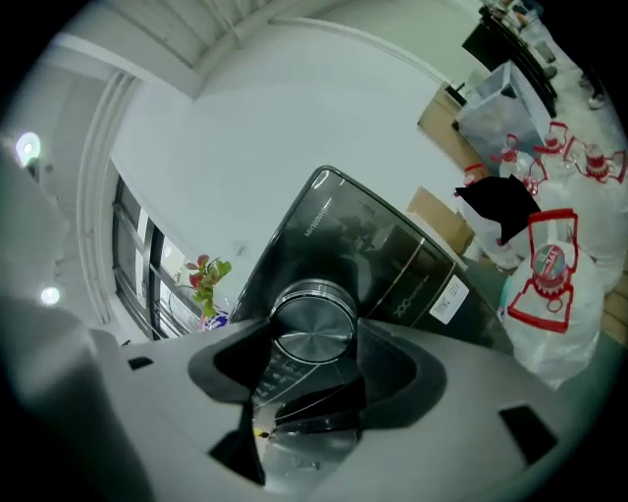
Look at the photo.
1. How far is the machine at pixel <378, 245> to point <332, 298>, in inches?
Approximately 2.0 inches
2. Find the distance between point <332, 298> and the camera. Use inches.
Approximately 3.5 inches
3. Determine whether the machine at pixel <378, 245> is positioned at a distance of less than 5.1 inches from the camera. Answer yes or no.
Yes
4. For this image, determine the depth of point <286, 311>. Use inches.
Approximately 3.7 inches
